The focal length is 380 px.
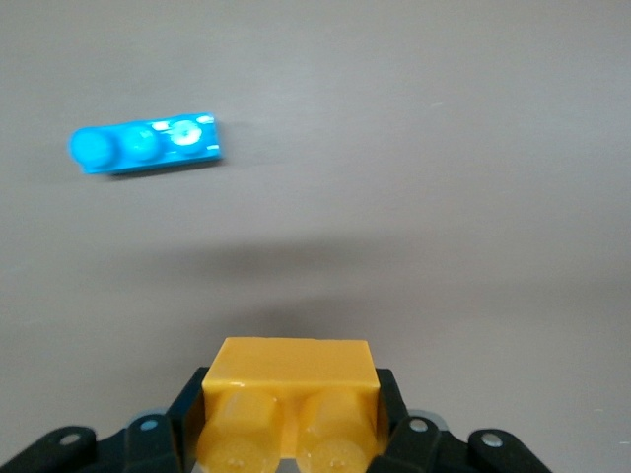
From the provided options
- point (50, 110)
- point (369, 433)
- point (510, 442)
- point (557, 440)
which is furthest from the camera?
point (557, 440)

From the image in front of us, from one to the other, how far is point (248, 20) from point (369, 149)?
0.463 ft

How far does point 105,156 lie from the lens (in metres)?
0.260

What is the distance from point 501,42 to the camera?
330mm

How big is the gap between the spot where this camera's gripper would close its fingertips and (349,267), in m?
0.187

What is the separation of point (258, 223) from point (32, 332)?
21.0 cm

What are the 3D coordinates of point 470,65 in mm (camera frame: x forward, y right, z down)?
(330, 132, -152)

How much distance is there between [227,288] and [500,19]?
33.2 centimetres

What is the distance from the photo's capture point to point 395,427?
0.383ft

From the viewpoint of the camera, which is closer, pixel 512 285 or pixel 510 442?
pixel 510 442

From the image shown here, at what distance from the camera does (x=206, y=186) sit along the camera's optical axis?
318 millimetres

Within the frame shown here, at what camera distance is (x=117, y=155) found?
0.873ft

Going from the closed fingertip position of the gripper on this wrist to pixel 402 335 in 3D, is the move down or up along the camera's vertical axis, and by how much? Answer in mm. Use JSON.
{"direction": "down", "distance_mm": 27}

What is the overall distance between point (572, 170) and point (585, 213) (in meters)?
0.044

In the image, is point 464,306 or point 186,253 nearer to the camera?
point 186,253

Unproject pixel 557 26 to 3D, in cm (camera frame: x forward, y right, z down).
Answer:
(33.4, 21.1, -18.9)

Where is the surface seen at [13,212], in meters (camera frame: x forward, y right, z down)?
(0.302, -0.243, -0.023)

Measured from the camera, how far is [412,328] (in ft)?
1.182

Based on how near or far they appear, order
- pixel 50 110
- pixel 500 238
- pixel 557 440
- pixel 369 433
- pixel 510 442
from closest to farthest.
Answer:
pixel 510 442 → pixel 369 433 → pixel 50 110 → pixel 500 238 → pixel 557 440

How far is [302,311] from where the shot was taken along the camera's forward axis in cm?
34.4

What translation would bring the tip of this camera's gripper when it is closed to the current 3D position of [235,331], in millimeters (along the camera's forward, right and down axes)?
(174, -64, 18)

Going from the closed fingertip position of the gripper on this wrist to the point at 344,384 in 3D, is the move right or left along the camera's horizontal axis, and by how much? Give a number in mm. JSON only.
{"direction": "right", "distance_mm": 19}

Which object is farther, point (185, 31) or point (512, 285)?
point (512, 285)

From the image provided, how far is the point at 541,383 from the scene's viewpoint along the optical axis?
0.388 m

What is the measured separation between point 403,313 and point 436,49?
23.5 cm

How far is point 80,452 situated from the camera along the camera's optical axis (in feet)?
0.330

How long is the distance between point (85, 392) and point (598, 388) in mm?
502
